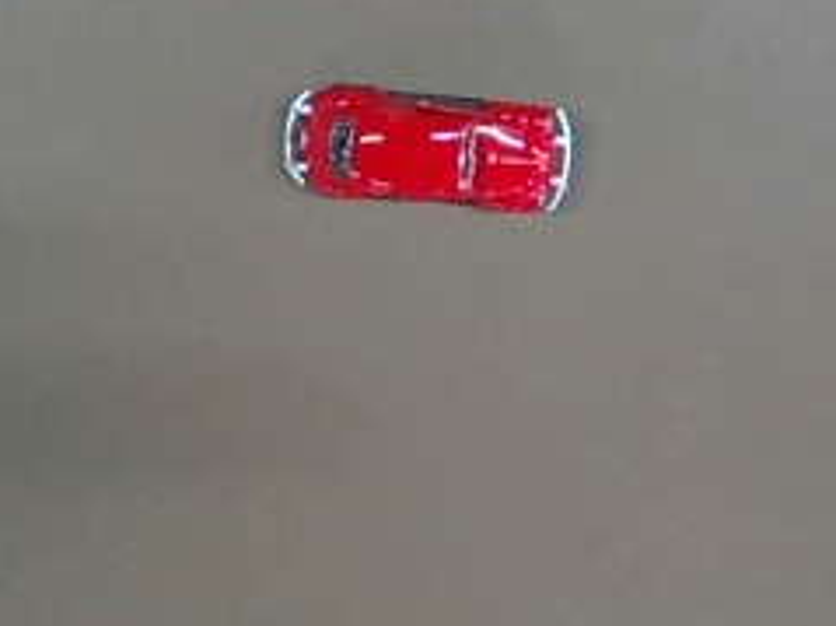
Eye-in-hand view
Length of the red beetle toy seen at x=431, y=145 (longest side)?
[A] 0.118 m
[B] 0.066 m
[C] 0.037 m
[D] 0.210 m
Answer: [A]
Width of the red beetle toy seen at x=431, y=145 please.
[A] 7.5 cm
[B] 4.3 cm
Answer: [B]
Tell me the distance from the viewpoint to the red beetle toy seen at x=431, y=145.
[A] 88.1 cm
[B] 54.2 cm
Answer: [B]
